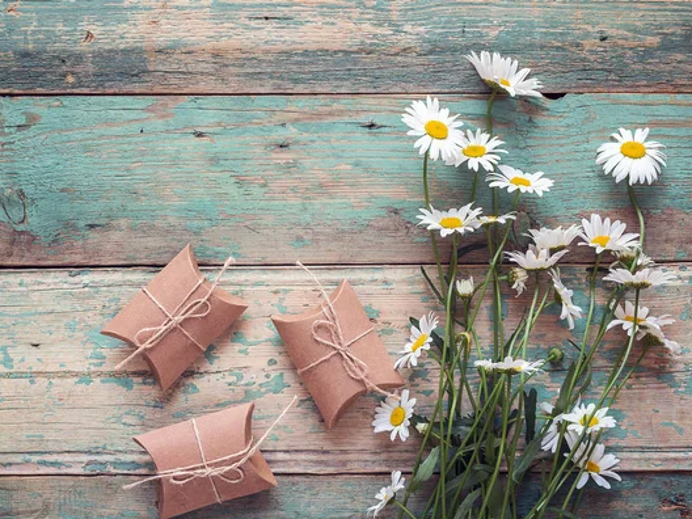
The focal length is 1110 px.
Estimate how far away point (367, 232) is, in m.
0.729
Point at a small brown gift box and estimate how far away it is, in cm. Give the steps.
Location: (330, 358)
Edge pixels: (315, 307), (359, 395)
Size in the image = √((359 − 315)² + (395 − 307)²) = 98 px
Real size ≈ 6.3 cm
Distance = focal length × real size / size in the image = 1110 × 6.3 / 98 = 71.4 cm
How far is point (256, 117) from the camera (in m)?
0.730
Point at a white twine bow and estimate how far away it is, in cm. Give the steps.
Location: (209, 464)
Edge pixels: (125, 489), (295, 401)
Size in the image = √((295 − 125)² + (489 − 401)²) = 191 px
Real size ≈ 11.9 cm
Distance = focal length × real size / size in the image = 1110 × 11.9 / 191 = 69.2 cm
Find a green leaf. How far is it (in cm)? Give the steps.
Location: (530, 414)
Edge pixels: (530, 442), (531, 388)
Size in the image = √((531 − 530)² + (442 − 388)²) = 54 px
Real size ≈ 3.3 cm
Distance = focal length × real size / size in the image = 1110 × 3.3 / 54 = 67.8 cm
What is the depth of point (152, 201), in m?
0.727
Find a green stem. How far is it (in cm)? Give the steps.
Location: (638, 215)
Edge pixels: (631, 185), (642, 247)
Size in the image = √((642 − 631)² + (247 − 185)²) = 63 px
Real size ≈ 4.0 cm
Distance = focal length × real size / size in the image = 1110 × 4.0 / 63 = 70.5 cm
